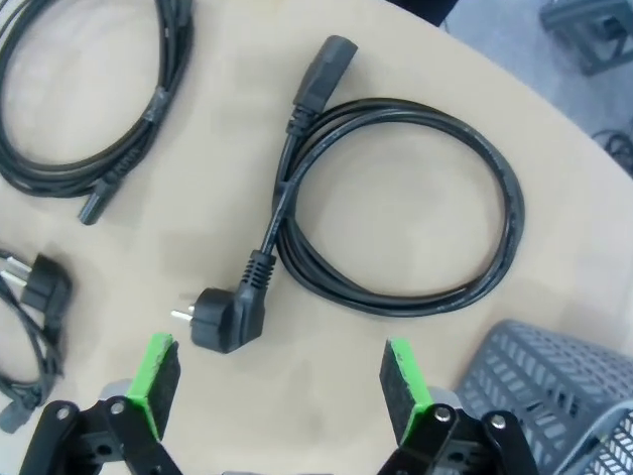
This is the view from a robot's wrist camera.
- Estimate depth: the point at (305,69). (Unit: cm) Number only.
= 20.0
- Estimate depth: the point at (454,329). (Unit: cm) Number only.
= 24.4
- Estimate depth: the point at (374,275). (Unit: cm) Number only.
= 23.2
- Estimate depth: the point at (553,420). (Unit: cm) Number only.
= 15.1
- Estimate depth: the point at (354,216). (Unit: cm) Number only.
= 22.3
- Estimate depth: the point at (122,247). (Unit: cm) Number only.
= 22.0
